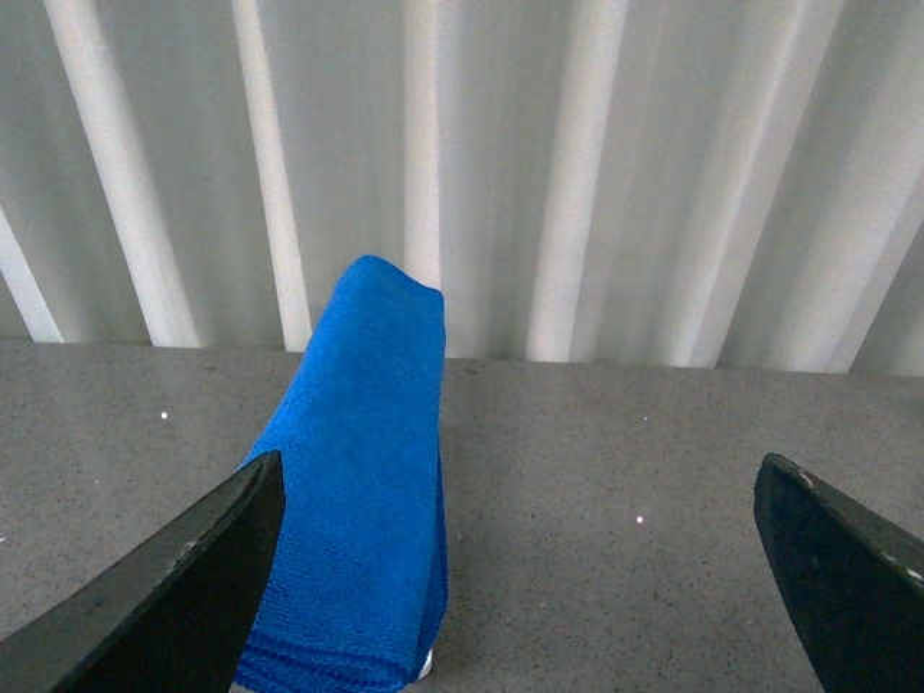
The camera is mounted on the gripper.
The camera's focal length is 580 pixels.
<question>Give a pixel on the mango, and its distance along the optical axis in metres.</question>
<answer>This photo doesn't show any mango.</answer>
